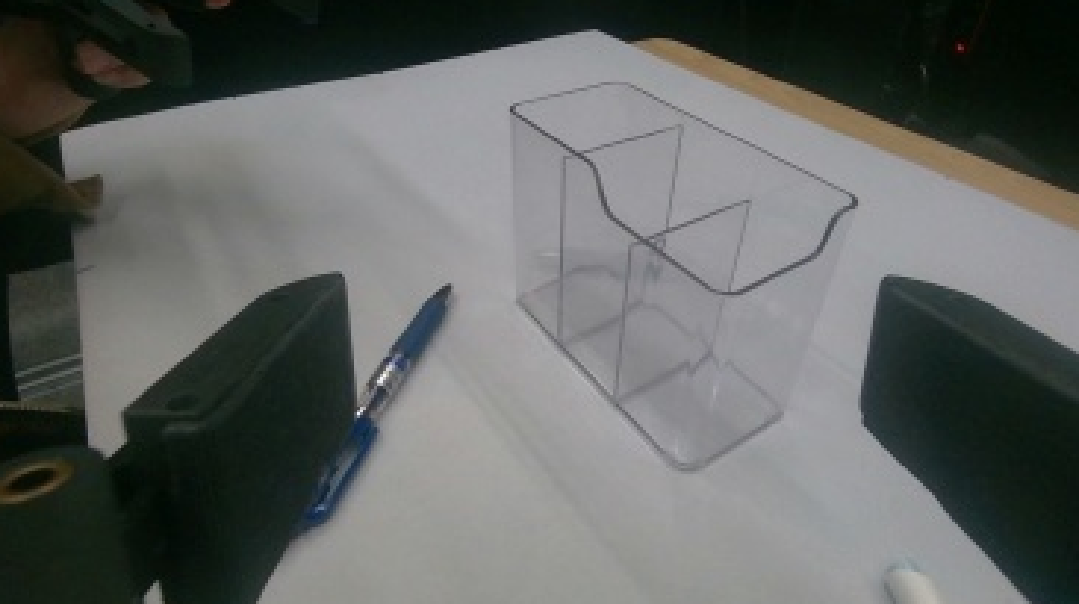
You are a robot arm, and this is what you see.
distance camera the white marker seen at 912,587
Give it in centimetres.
~19.4 centimetres.
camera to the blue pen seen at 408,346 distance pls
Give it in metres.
~0.280 metres.
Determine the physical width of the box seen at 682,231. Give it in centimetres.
~13.1 centimetres.
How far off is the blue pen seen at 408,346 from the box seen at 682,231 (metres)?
~0.128 metres.
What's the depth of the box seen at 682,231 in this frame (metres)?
~0.231 metres.
